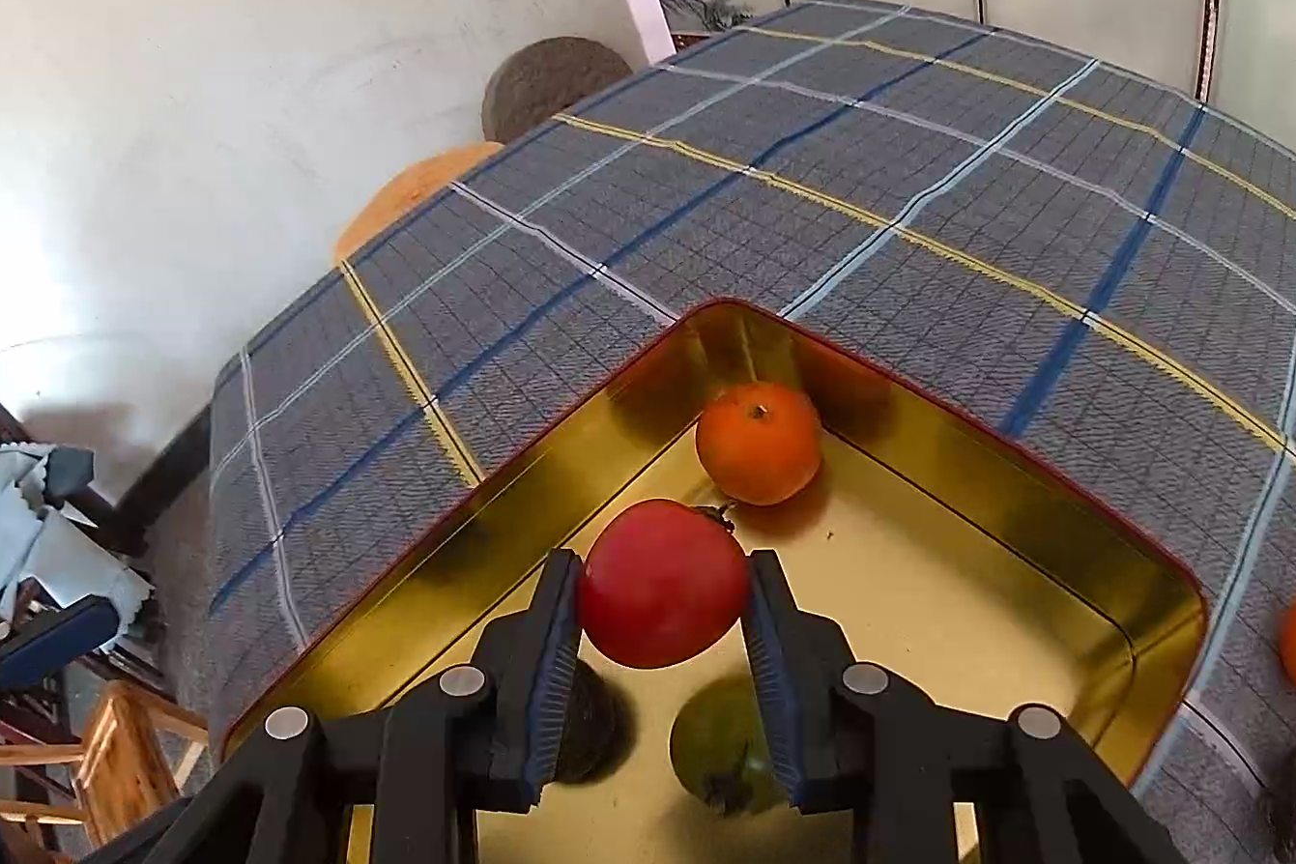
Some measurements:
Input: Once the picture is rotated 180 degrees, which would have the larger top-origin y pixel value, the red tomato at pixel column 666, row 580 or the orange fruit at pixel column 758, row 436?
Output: the orange fruit
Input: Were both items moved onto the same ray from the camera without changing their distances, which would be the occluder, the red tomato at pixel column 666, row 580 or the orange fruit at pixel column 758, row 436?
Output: the red tomato
